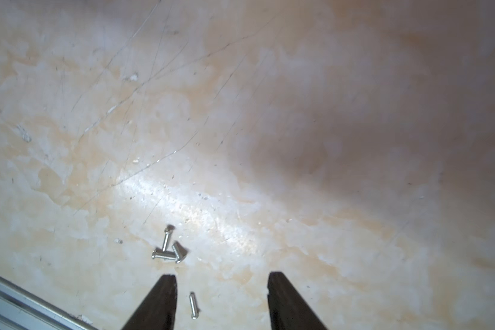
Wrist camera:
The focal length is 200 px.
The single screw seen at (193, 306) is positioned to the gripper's left.
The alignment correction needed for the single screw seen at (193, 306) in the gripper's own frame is 0.03 metres left and 0.11 metres down.
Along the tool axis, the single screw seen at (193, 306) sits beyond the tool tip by 0.06 metres.
